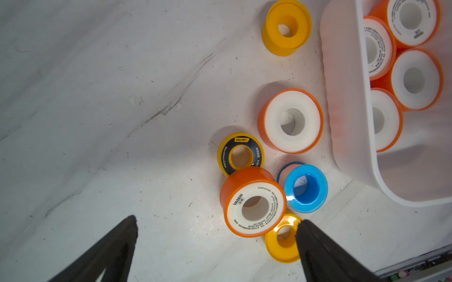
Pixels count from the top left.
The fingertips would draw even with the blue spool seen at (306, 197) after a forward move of 8.4 centimetres.
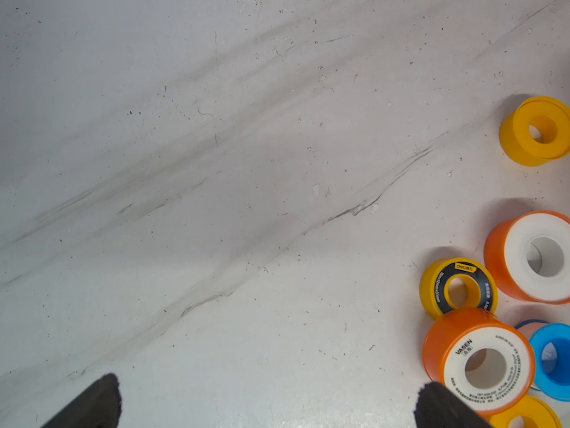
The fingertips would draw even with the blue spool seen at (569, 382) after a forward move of 9.3 centimetres.
